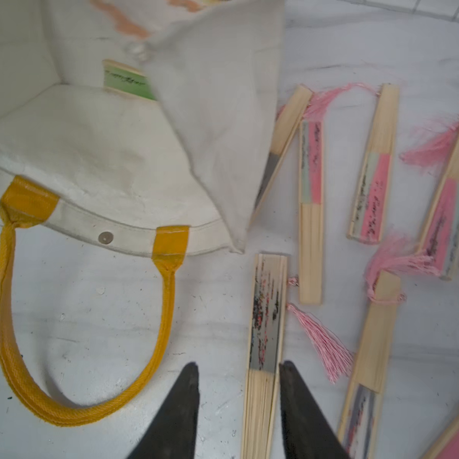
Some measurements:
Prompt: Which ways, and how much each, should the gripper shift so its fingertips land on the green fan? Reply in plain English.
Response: You'd move 14.6 cm left, 9.8 cm up and 30.1 cm forward.

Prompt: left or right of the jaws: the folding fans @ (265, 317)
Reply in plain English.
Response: right

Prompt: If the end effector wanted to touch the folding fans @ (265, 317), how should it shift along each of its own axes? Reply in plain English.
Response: Using the gripper's own axes, the move from the fingertips to the folding fans @ (265, 317) is 2.3 cm right, 10.1 cm down and 13.1 cm forward.

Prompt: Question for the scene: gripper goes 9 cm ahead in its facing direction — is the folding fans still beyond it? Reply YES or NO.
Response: YES

